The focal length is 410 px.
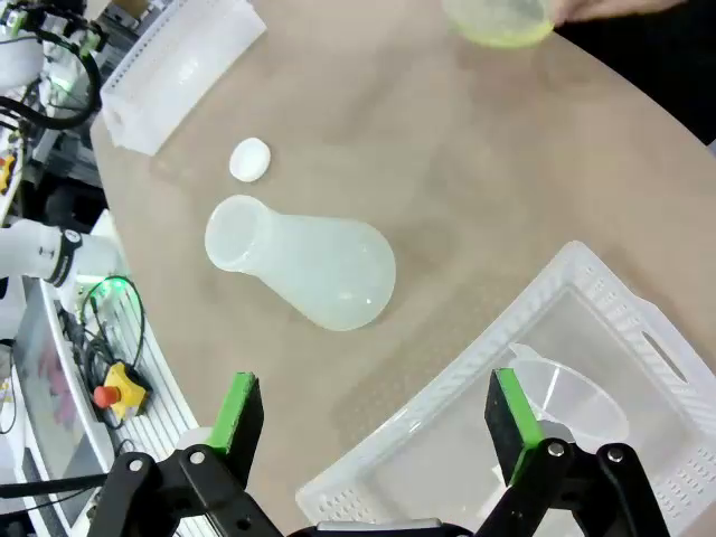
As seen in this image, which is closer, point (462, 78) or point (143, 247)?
point (462, 78)

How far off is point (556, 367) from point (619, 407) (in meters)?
0.066

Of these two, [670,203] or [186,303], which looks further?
[186,303]

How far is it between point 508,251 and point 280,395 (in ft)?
0.862

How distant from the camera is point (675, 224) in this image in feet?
0.894

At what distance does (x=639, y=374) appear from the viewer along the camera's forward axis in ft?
0.879

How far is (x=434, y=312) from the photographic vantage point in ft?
1.144

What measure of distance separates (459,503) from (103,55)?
73.14 inches

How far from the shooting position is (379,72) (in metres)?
0.419

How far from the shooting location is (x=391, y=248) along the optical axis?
37.6 cm

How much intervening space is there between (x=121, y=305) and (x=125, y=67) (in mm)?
477

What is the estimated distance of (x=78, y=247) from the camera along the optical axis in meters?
0.684

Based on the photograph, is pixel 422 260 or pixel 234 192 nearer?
pixel 422 260

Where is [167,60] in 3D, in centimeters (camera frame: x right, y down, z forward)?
(-35.7, -39.0, 61.0)

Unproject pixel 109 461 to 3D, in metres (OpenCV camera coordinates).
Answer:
(-0.505, 0.376, 0.634)

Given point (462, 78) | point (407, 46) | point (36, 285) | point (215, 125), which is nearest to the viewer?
point (462, 78)

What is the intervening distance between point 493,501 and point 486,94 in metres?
0.381

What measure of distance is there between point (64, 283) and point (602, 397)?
908 millimetres

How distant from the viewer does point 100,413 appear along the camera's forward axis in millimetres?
707

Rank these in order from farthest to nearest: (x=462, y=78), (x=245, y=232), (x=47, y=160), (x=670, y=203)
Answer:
(x=47, y=160), (x=462, y=78), (x=670, y=203), (x=245, y=232)

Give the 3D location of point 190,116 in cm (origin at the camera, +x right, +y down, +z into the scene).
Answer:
(-26.0, -23.8, 54.5)

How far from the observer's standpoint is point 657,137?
11.34 inches

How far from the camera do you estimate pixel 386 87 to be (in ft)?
1.351
